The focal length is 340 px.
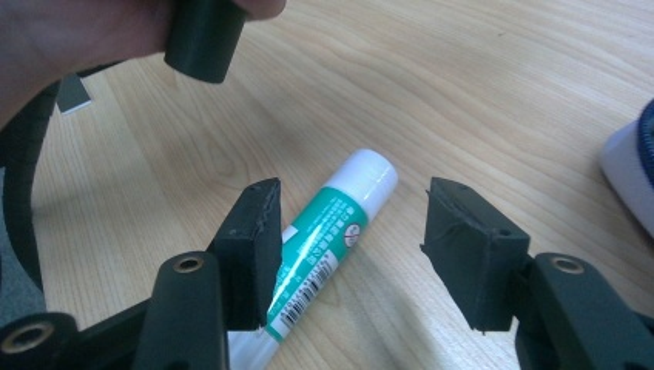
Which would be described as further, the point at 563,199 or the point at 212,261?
the point at 563,199

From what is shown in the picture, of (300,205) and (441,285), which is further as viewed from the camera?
(300,205)

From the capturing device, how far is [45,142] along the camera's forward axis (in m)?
0.213

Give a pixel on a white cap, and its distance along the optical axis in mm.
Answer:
(364, 179), 139 mm

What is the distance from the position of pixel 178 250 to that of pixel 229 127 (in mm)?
83

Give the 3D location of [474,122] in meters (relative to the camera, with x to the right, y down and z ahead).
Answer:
(0.082, -0.034, 0.185)

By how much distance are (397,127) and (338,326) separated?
112mm

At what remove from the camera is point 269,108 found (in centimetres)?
21.0

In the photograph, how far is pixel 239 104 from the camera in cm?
21.6

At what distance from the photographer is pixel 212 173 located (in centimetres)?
18.1

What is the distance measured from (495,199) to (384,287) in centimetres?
6.7

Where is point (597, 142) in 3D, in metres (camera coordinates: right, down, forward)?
(0.137, -0.021, 0.167)

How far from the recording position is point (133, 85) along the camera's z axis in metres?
0.244

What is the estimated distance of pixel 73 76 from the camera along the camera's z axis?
0.260 m

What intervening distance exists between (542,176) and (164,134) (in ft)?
0.685

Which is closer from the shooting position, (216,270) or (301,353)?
(216,270)

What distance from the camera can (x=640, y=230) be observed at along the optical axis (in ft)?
0.448

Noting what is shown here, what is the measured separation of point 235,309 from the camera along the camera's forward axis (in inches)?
2.83
